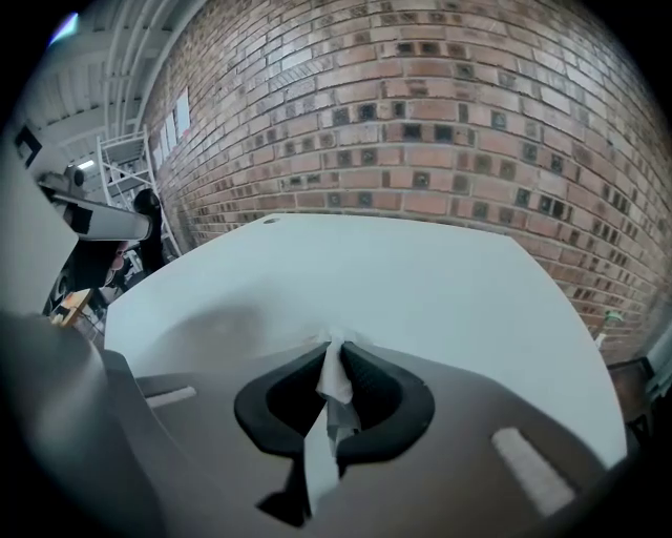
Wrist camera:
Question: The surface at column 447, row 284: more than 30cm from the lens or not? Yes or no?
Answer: no

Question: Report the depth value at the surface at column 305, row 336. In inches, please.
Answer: 5.4in

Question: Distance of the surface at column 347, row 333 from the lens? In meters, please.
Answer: 0.139m

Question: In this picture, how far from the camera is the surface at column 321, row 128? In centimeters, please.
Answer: 37.5cm

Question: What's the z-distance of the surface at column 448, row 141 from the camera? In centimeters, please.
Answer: 27.4cm

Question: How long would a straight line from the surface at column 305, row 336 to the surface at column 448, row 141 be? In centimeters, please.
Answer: 48.9cm

